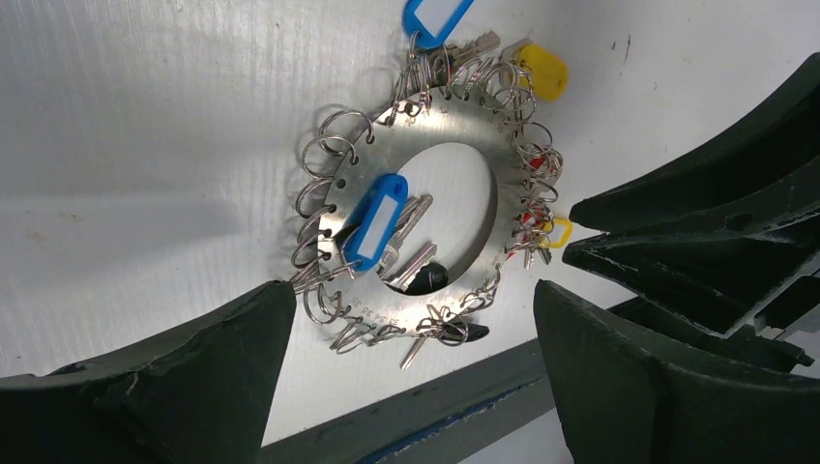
Q1. If the image were flipped left-to-right, on which side of the blue-tagged key at 383,203 would the yellow tag at 550,72 be, left or right?
A1. Left

Q2. If objects in the photo were listed from top to bottom, which of the silver key at 399,280 or the blue-tagged key at 383,203 would come later?
A2. The silver key

Q3. If a box is put right beside the yellow tag at 550,72 on its right-hand side in the picture, is it horizontally closer to the silver key at 399,280 than the yellow tag at 550,72 is?
A3. No

Q4. If detections are sorted by top-left-origin y in descending order, which comes first, the silver key at 399,280 or the yellow tag at 550,72?
A4. The silver key

